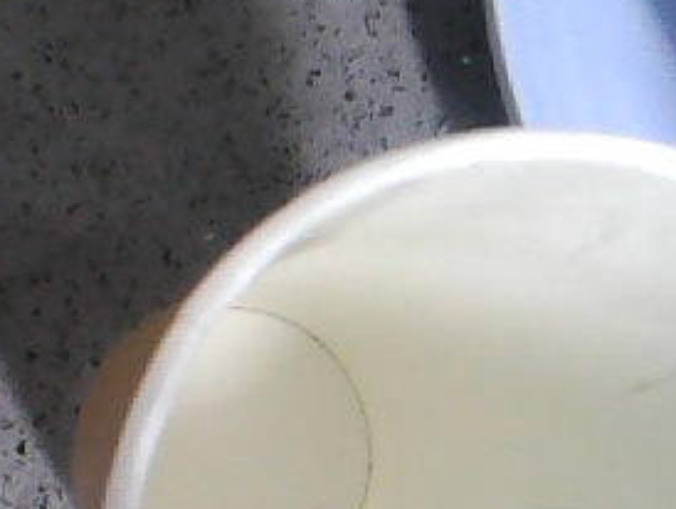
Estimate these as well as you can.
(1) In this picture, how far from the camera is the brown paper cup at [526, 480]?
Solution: about 0.184 meters
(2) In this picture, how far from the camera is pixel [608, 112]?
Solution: about 0.247 meters
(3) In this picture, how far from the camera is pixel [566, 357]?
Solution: about 0.169 meters
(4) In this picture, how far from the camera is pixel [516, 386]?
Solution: about 0.183 meters
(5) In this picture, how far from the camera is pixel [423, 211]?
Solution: about 0.143 meters
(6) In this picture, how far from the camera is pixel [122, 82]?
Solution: about 0.235 meters
